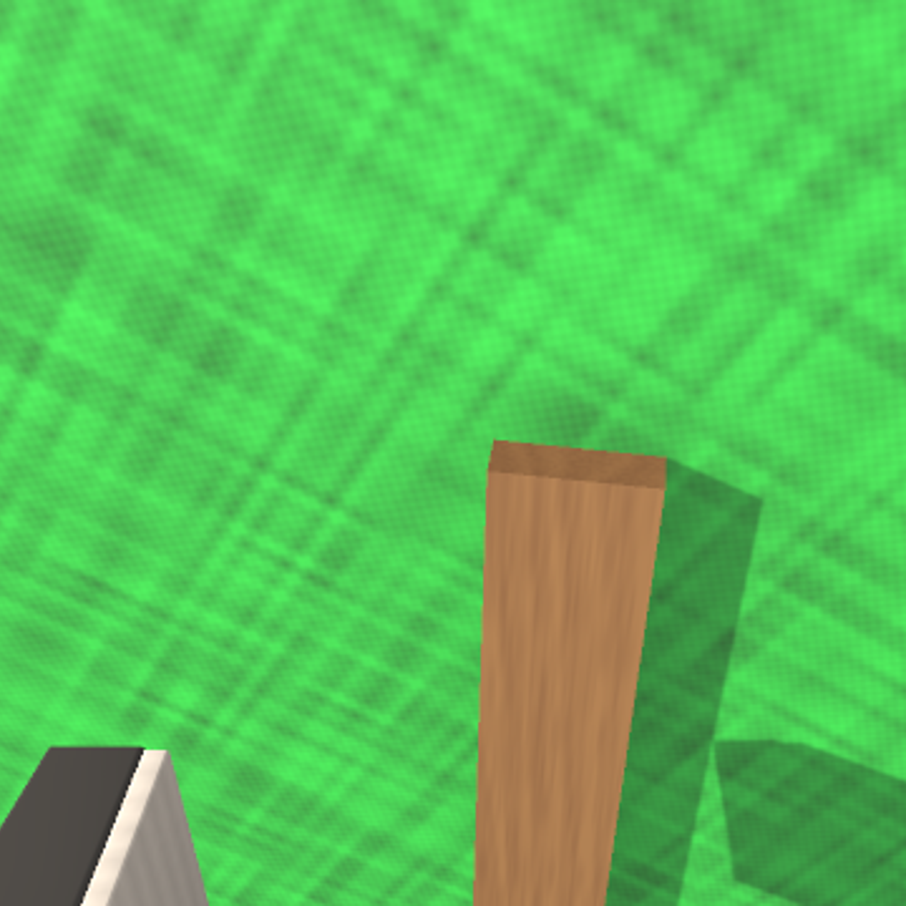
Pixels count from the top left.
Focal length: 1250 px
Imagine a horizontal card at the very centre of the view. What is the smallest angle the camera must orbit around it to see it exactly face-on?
39°
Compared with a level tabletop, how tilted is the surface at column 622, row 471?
89°
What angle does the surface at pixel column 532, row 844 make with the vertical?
90°
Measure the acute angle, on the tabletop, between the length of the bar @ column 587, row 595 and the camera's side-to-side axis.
90°
